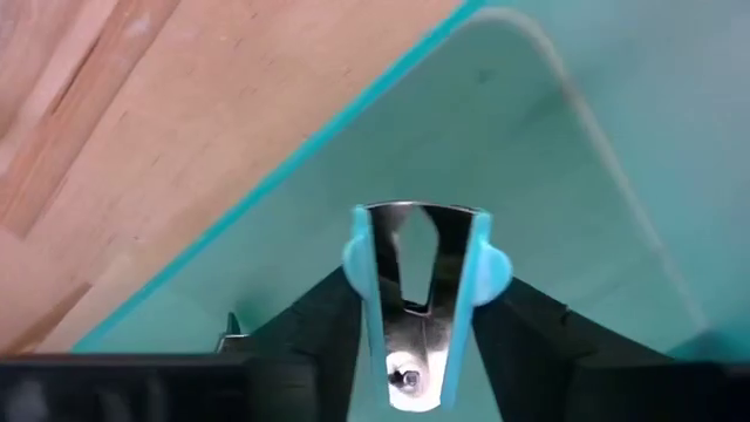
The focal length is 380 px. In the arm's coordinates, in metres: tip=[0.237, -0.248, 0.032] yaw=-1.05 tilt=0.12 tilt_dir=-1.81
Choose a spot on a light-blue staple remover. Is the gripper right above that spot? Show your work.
Light-blue staple remover: at (417, 306)
Going straight down, the gripper lands at: (412, 281)
Offset right in the picture ≈ -0.004 m
Offset up in the picture ≈ 0.011 m (measured in the arm's xy plane; from this camera angle, the point appears below the landing spot)
Picture right, in the arm's axes = (cos(yaw), sin(yaw)) = (cos(-1.05), sin(-1.05)) = (0.498, -0.867)
Picture up, in the arm's axes = (-sin(yaw), cos(yaw)) = (0.867, 0.498)
Move = offset right · picture right + offset up · picture up = -0.004 · (0.498, -0.867) + 0.011 · (0.867, 0.498) = (0.008, 0.009) m
New position = tip + move = (0.237, -0.248) + (0.008, 0.009) = (0.245, -0.239) m
Distance to move = √(0.008² + 0.009²) = 0.012 m
Lined up (within 0.02 m)? 0.012 < 0.02, so yes
